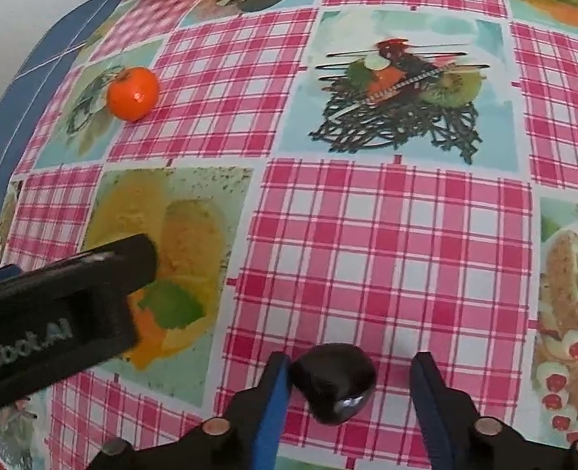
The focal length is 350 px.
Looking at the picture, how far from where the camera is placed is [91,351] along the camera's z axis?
69mm

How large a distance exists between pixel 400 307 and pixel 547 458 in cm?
7.8

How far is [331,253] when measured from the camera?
0.454 ft

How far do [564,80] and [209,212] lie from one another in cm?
20.0

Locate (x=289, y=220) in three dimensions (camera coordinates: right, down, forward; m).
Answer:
(0.000, -0.006, 0.149)

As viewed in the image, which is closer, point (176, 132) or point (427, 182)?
point (427, 182)

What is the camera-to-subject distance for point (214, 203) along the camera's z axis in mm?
165

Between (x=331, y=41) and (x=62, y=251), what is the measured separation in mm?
210

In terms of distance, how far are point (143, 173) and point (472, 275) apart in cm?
17.7

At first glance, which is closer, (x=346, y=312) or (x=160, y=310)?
(x=346, y=312)

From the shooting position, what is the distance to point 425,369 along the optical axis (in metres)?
0.09

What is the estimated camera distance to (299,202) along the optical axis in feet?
0.49

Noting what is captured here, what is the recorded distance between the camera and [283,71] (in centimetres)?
18.3

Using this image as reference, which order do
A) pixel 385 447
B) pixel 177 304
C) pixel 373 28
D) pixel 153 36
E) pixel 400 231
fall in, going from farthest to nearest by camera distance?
pixel 153 36
pixel 373 28
pixel 177 304
pixel 400 231
pixel 385 447

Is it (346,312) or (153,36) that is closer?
(346,312)

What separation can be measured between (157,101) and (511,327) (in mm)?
235

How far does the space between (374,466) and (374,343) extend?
48mm

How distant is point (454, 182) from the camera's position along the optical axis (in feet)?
0.43

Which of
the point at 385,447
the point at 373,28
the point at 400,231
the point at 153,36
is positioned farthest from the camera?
the point at 153,36

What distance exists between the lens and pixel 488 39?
154mm

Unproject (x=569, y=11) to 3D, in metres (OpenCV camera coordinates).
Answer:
(0.182, -0.168, 0.145)

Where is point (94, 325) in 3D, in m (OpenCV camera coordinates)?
(-0.045, 0.019, 0.068)

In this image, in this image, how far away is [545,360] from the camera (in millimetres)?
98
